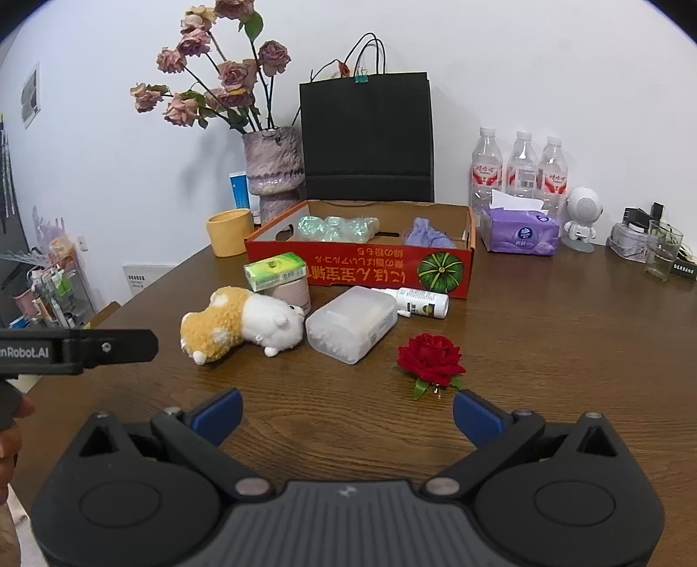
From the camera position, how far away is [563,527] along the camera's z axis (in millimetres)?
37

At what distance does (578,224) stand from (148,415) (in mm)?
799

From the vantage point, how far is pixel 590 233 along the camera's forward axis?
539 mm

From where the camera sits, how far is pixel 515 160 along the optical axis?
54.0cm

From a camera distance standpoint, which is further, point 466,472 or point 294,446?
point 294,446

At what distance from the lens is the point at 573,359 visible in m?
0.29

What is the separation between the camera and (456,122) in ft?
1.87

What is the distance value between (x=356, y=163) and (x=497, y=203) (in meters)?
0.28

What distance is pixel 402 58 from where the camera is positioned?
0.52 meters

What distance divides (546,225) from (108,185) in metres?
1.46

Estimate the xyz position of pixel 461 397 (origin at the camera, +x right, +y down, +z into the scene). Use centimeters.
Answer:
(4.7, 3.4, 12.6)

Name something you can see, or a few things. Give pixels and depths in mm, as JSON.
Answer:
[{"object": "small white bottle", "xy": [423, 302], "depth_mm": 371}, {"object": "red rose", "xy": [430, 354], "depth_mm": 280}, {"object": "small pink tub", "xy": [293, 293], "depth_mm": 383}]

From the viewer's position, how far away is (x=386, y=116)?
50.8cm

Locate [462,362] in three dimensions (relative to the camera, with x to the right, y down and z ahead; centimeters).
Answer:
(11.5, 4.8, 31.2)

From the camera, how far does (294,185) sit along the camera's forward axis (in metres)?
0.67

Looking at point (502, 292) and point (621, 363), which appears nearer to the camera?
point (621, 363)

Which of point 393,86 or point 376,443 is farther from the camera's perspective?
point 393,86

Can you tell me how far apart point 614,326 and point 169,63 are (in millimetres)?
919
